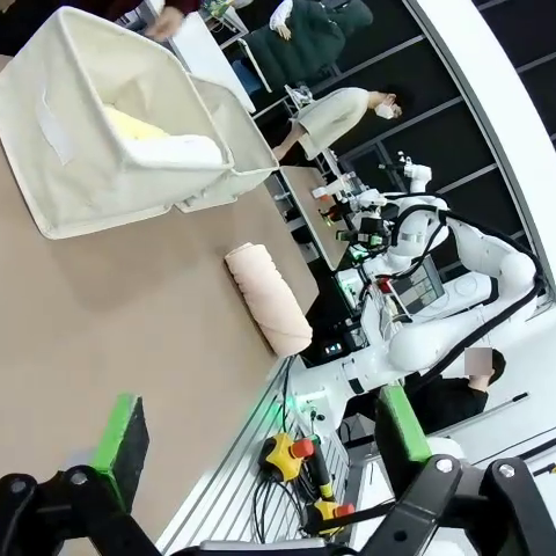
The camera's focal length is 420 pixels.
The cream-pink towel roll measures 3.2 in across.
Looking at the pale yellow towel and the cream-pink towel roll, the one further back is the cream-pink towel roll.
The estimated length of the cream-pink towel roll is 8.3 in.
